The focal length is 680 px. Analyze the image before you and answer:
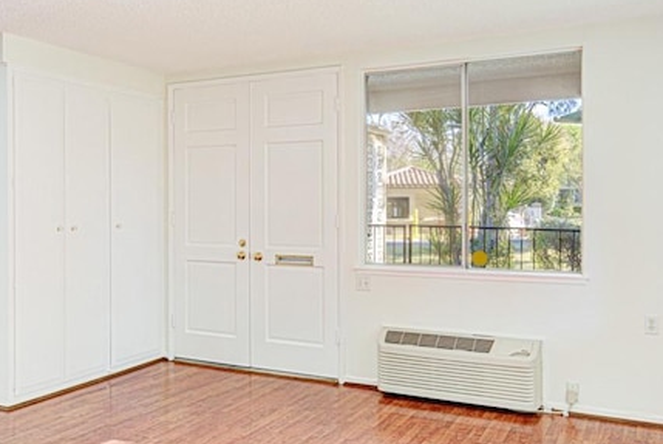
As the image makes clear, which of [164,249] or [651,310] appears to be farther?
[164,249]

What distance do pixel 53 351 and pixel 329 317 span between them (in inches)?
77.8

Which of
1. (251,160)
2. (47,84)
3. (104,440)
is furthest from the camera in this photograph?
(251,160)

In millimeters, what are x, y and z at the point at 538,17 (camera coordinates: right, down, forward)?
(1208, -1196, 4062)

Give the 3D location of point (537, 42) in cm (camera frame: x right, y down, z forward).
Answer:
(129, -113, 438)

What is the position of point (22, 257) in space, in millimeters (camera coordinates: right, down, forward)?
(-2025, 233, 4342)

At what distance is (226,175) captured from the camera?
542 cm

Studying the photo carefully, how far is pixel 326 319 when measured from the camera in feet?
16.7

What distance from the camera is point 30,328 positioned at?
4.42 metres

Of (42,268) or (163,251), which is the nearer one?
(42,268)

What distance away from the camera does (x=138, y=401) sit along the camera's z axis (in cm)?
449

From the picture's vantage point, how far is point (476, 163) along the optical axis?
15.2ft

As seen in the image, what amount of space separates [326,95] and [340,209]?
854 mm

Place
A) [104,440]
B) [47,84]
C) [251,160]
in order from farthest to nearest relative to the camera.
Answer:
[251,160]
[47,84]
[104,440]

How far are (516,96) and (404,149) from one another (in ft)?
2.74

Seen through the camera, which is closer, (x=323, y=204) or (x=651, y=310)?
(x=651, y=310)

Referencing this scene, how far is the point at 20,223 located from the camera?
14.2ft

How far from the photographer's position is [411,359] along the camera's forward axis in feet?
15.1

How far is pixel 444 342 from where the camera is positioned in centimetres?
456

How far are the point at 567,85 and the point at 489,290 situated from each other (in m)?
1.39

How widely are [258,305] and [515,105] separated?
2.40 m

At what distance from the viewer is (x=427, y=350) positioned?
14.9 ft

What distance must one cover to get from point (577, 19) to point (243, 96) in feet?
8.12
